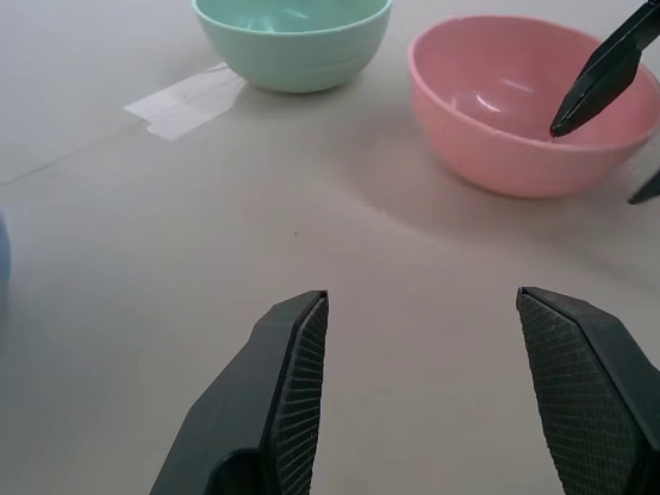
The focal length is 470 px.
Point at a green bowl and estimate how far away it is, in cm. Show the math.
Position in the image: (313, 44)
Edges: (206, 34), (384, 34)
Span in pixels = 384 - 206 = 178 px
Actual span ~ 11.2 cm
Distance from the camera = focal length * actual span / span in pixels = 470 * 11.2 / 178 = 29.6 cm
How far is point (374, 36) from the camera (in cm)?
30.0
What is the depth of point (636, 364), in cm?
6.6
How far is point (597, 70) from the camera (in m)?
0.23
